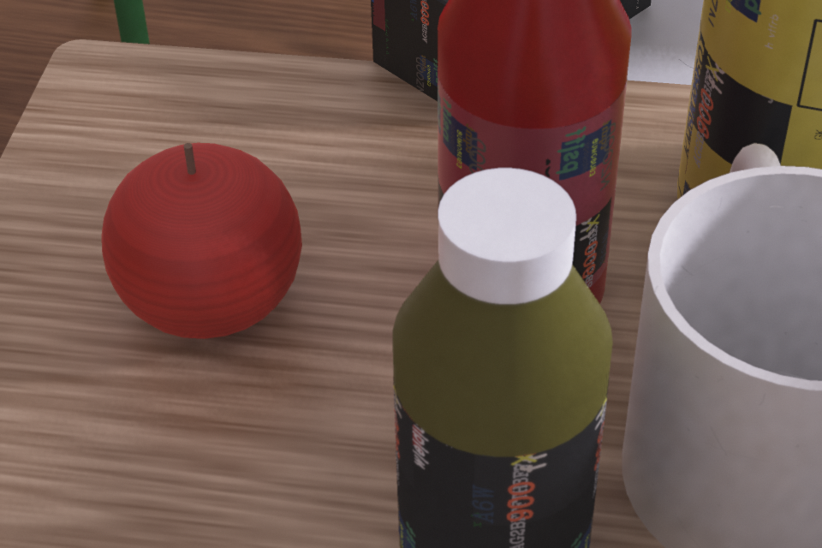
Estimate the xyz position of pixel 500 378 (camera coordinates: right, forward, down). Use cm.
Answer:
(2.0, 34.3, 2.3)

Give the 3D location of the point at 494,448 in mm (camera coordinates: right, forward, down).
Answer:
(19, 353, 40)

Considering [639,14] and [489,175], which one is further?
[639,14]

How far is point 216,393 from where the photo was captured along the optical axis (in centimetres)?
47.1

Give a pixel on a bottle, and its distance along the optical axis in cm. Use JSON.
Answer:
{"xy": [500, 375], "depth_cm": 34.3}

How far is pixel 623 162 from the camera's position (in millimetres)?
544

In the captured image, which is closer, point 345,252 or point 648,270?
point 648,270

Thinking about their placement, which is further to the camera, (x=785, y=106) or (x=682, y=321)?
(x=785, y=106)

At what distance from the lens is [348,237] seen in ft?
1.704

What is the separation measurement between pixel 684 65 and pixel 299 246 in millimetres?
189

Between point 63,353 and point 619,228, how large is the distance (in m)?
0.188

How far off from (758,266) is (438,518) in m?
0.126

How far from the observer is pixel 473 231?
332 mm

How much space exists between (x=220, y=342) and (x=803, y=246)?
0.594 feet

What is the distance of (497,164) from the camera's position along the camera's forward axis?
0.436m

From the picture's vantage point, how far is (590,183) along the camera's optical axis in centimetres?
44.5

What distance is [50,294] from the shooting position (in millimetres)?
503

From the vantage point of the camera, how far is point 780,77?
17.50 inches
